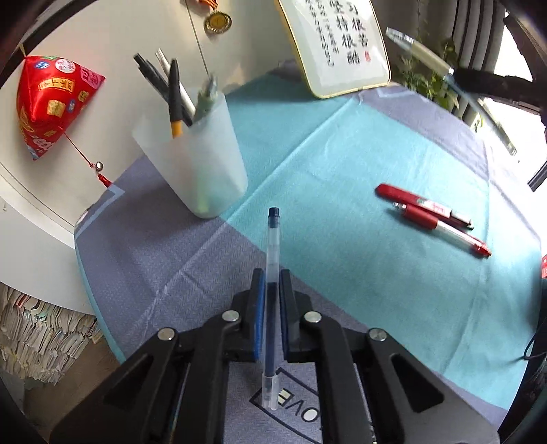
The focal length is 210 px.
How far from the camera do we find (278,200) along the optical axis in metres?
0.188

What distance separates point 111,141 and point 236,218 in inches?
16.07

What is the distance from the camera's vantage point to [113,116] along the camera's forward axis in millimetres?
306

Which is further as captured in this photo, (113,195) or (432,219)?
(113,195)

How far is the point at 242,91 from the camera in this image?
294 mm

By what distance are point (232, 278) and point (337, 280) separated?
0.082 m

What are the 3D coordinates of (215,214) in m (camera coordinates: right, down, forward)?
(-0.054, -0.007, 0.185)

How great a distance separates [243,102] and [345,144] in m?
0.168

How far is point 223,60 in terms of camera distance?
0.414 metres

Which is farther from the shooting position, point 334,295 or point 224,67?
point 224,67

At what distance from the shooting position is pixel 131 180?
0.227m

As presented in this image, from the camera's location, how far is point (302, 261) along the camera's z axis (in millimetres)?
161

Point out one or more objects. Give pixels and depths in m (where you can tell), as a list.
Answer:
- sign (336, 44)
- cup (201, 160): 0.135 m

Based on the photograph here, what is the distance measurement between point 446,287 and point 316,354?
15.4 cm

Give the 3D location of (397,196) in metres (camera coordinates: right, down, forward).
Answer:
(0.117, -0.025, 0.174)

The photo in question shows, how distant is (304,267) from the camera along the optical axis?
0.521 ft

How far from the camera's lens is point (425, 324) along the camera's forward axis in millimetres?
124

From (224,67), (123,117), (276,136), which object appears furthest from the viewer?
(224,67)
